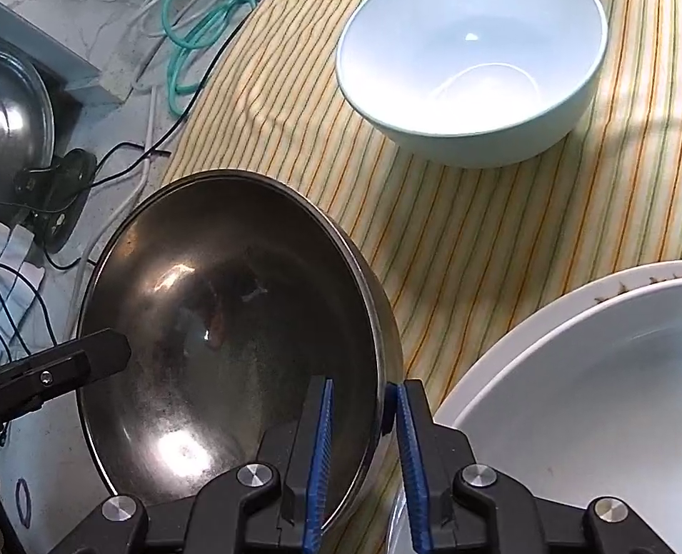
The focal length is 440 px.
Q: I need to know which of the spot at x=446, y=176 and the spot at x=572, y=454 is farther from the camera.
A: The spot at x=446, y=176.
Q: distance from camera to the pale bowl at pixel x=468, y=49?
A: Around 17.9 cm.
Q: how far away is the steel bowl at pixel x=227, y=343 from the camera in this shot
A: Around 18.0 cm.
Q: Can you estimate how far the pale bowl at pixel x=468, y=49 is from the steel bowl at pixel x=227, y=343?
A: Around 17.0 cm.
